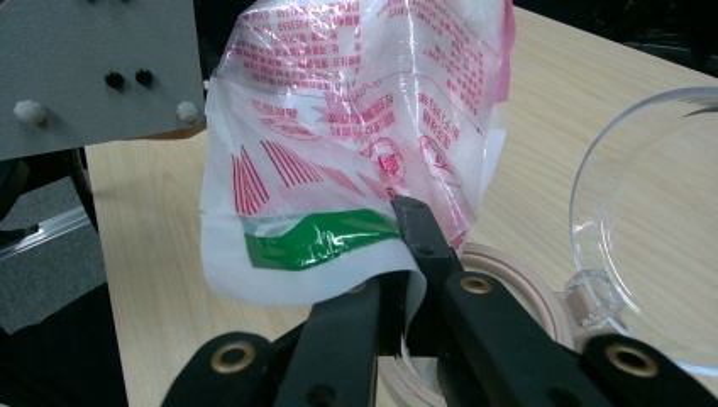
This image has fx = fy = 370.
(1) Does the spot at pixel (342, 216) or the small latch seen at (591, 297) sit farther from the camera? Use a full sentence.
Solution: Of the two, the spot at pixel (342, 216) and the small latch seen at (591, 297), the farther is the small latch seen at (591, 297).
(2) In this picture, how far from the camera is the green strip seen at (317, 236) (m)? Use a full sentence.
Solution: The estimated depth of the green strip seen at (317, 236) from the camera is 0.08 meters.
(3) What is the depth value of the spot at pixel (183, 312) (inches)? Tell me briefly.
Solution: The depth of the spot at pixel (183, 312) is 11 inches.
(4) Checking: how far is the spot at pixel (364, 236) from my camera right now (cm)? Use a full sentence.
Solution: The estimated depth of the spot at pixel (364, 236) from the camera is 8 centimeters.
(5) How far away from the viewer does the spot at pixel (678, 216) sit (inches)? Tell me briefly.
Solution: The spot at pixel (678, 216) sits 11 inches from the camera.
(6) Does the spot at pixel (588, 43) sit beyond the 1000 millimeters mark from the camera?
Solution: No.
